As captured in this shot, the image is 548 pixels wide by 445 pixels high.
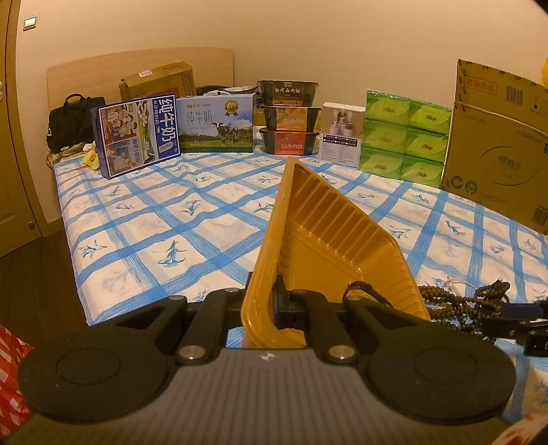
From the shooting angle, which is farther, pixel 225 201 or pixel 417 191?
pixel 417 191

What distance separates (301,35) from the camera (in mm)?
1265

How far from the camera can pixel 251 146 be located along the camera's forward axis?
0.863 metres

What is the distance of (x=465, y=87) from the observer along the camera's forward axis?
0.463m

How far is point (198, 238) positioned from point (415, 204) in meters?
0.499

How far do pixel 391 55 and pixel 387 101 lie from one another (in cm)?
70.9

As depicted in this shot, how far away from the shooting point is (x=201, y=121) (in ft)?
2.700

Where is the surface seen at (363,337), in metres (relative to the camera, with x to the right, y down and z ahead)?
(0.030, 0.038, 0.069)

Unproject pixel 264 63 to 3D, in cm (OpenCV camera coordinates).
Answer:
(-2.3, -106.5, 153.0)

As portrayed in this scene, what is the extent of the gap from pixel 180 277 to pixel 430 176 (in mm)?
709

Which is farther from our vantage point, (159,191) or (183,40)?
(183,40)

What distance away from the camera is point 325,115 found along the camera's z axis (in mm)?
734

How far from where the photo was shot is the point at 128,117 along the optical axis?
25.34 inches

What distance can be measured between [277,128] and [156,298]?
687 mm

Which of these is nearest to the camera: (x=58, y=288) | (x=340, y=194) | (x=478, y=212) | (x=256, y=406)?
(x=256, y=406)

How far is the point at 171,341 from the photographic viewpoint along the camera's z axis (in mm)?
68

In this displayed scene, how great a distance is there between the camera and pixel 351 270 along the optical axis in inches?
13.81

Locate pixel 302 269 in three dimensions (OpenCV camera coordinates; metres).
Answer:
(0.039, 0.058, 0.281)

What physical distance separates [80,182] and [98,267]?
473 mm

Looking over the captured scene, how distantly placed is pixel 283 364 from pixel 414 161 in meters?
0.759

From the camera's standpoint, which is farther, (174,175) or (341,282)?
(174,175)

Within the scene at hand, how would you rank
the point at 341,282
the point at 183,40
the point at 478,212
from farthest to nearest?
the point at 183,40 > the point at 478,212 > the point at 341,282

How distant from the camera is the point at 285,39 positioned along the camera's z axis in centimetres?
134.2
